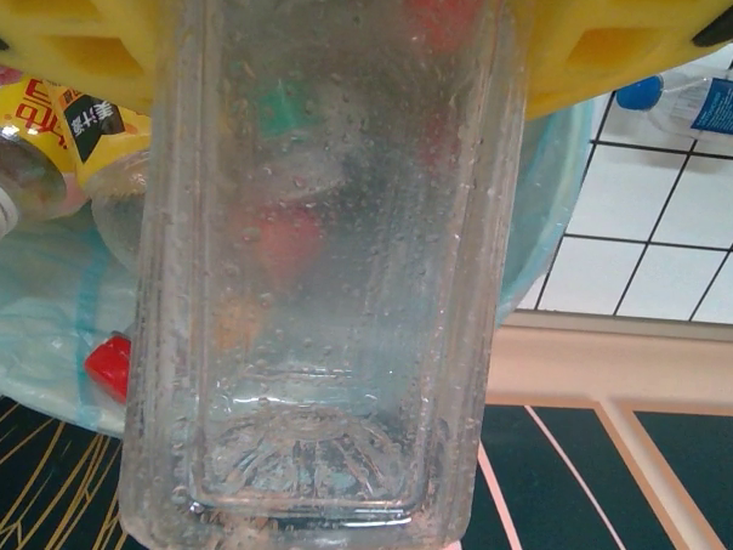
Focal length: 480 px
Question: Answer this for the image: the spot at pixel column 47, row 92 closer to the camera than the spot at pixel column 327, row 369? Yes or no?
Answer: No

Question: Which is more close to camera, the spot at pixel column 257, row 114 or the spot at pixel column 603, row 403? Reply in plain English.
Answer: The nearer to the camera, of the spot at pixel column 257, row 114 and the spot at pixel column 603, row 403, is the spot at pixel column 257, row 114.

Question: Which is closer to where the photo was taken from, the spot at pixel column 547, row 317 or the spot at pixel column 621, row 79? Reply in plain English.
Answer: Comparing the spot at pixel column 547, row 317 and the spot at pixel column 621, row 79, the smaller distance from the camera belongs to the spot at pixel column 621, row 79.

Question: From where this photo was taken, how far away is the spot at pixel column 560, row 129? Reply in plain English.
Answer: The distance between the lens and the spot at pixel column 560, row 129 is 0.150 m.

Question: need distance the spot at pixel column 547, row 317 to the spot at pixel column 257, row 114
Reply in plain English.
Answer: The distance from the spot at pixel column 547, row 317 to the spot at pixel column 257, row 114 is 0.557 m.

